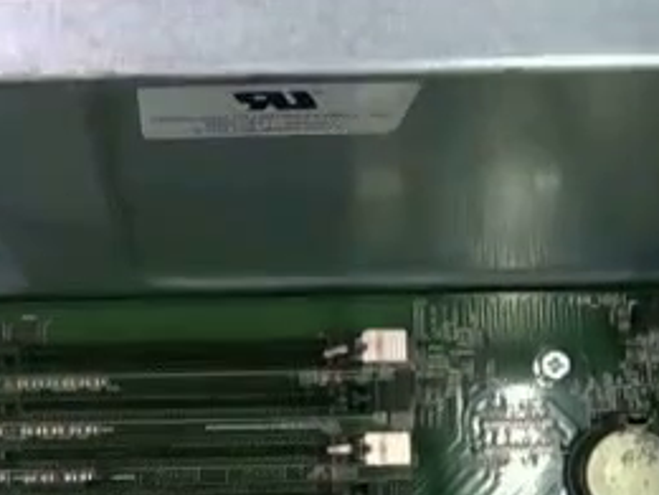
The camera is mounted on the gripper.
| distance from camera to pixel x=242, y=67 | 0.074 meters |
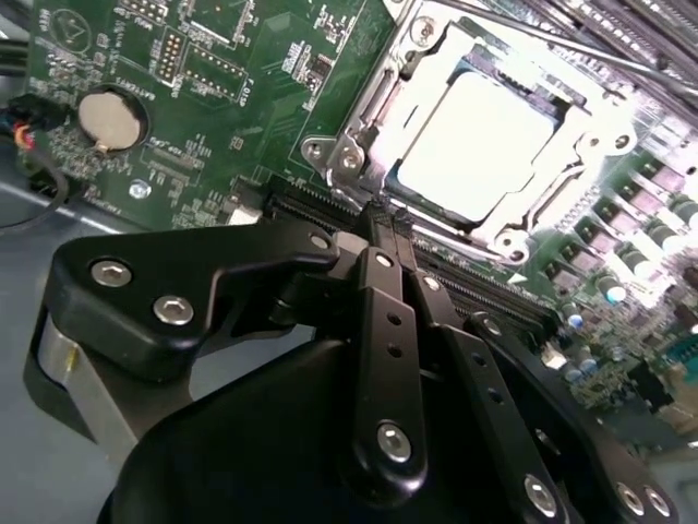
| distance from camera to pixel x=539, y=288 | 0.190 meters |
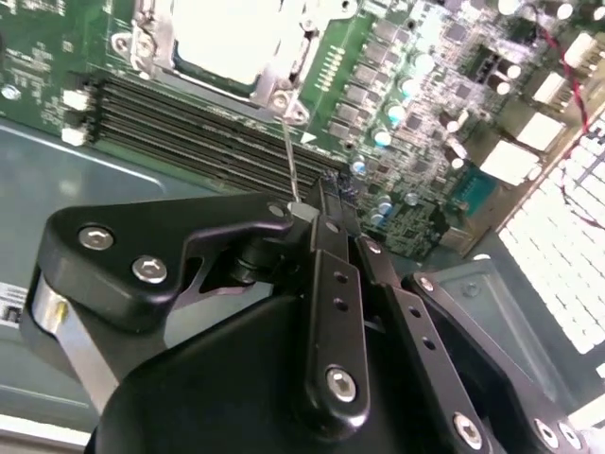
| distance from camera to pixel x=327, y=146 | 0.210 meters |
